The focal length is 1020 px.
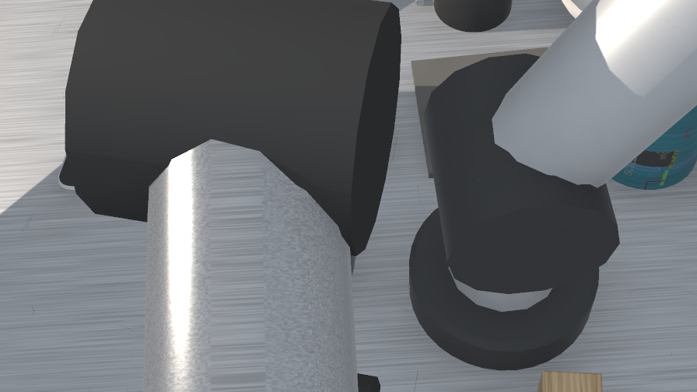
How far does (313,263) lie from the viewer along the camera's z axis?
1.051 feet

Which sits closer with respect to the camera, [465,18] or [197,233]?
[197,233]

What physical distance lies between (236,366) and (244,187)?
0.057 m

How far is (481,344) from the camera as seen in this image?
0.601 meters

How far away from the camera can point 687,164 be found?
672mm

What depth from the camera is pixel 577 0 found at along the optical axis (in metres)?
0.778

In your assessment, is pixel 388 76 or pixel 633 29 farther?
pixel 633 29

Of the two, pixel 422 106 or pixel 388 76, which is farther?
pixel 422 106

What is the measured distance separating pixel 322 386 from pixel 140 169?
0.095m

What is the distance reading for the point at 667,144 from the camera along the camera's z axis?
64.3 cm

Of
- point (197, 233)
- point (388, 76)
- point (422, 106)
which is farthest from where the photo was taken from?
point (422, 106)

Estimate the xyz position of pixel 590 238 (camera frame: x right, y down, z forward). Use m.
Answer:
(0.122, 0.021, 0.517)

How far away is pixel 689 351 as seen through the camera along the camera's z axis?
24.68 inches

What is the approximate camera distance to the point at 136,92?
33.0 centimetres

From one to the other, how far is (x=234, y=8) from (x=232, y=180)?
0.059 metres

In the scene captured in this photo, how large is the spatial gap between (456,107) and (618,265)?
0.636 ft

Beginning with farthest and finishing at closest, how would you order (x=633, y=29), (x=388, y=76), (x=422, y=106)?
(x=422, y=106), (x=633, y=29), (x=388, y=76)

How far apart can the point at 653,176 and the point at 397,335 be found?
0.199m

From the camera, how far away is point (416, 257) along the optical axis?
63.2 cm

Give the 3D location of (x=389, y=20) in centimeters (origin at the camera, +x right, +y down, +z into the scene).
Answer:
(1.4, -6.0, 34.9)

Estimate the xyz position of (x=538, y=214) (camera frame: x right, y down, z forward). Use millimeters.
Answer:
(91, 9, 493)

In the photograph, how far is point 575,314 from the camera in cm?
60.6

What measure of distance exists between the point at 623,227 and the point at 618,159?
20.2 cm
